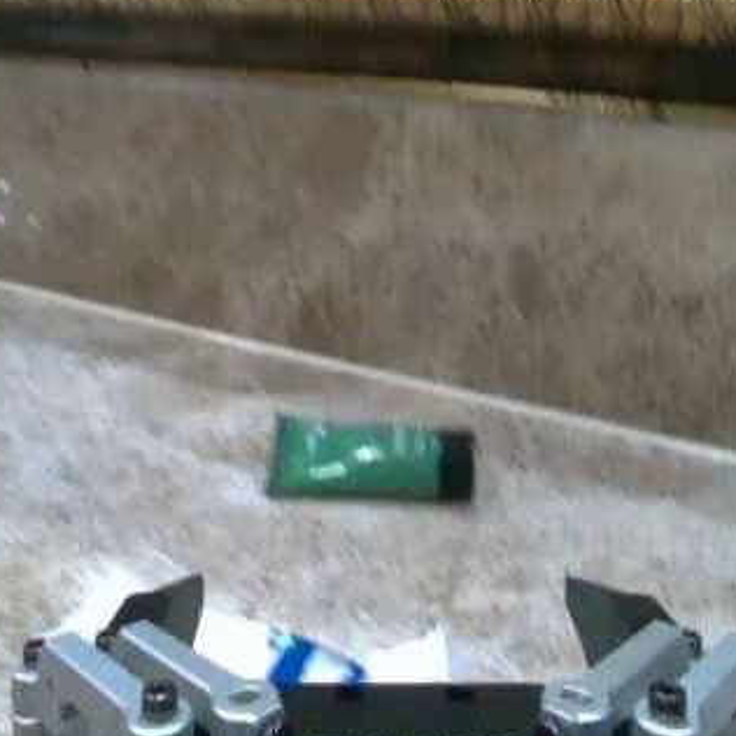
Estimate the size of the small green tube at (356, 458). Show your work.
Real span ≈ 9.6 cm
Endpoints: (274, 456), (472, 461)
Apparent span = √((472 - 274)² + (461 - 456)²) = 198 px
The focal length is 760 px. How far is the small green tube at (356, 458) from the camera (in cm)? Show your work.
Distance from the camera = focal length × real span / apparent span = 760 × 9.6 / 198 = 36.8 cm
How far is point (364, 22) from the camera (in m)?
0.40
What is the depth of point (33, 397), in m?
0.45
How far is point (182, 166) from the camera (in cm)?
47.7
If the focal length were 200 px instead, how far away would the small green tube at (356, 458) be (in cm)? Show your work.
Distance from the camera = focal length × real span / apparent span = 200 × 9.6 / 198 = 9.7 cm
